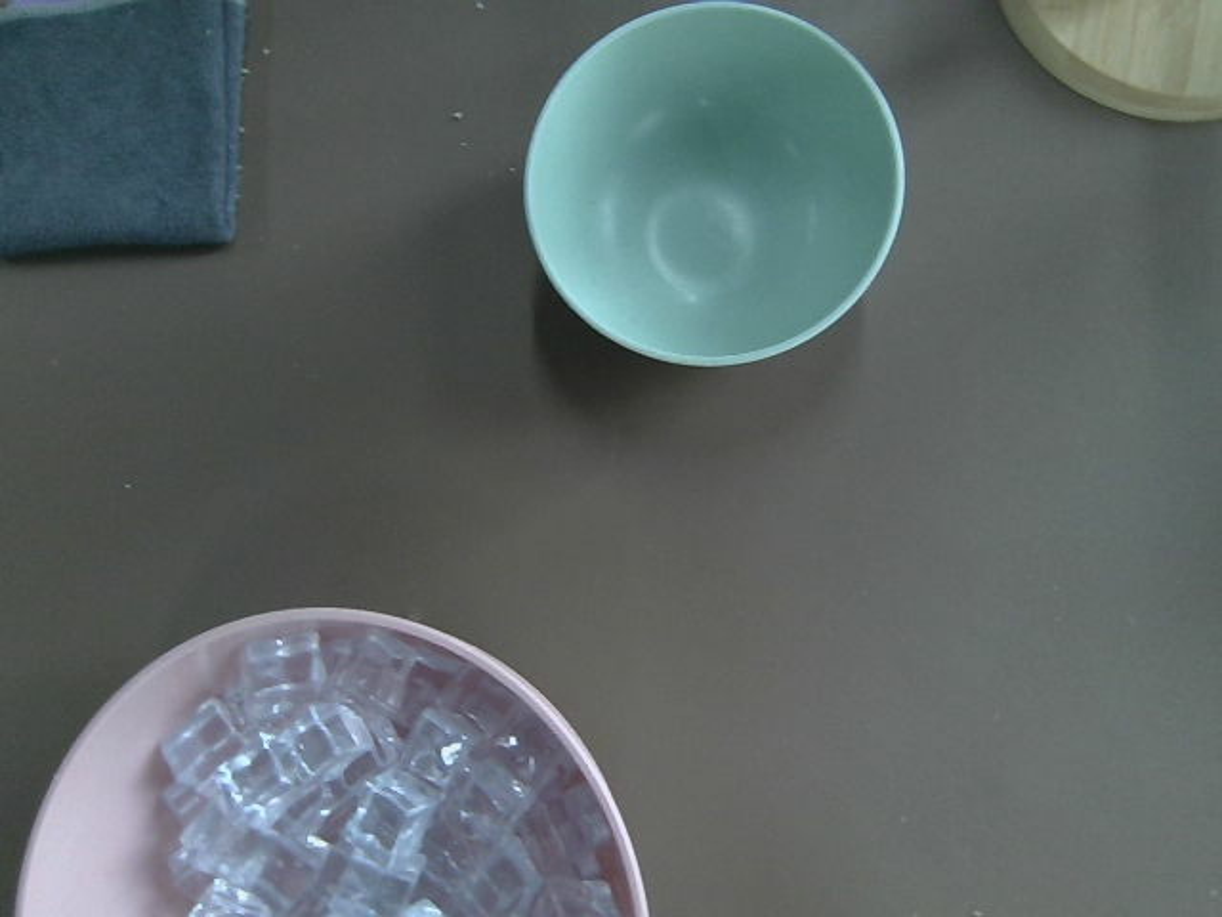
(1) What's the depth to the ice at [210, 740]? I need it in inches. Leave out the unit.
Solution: 12.1
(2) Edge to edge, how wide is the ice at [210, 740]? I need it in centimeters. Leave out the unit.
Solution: 1.7
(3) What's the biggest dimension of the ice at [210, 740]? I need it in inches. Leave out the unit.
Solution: 1.1
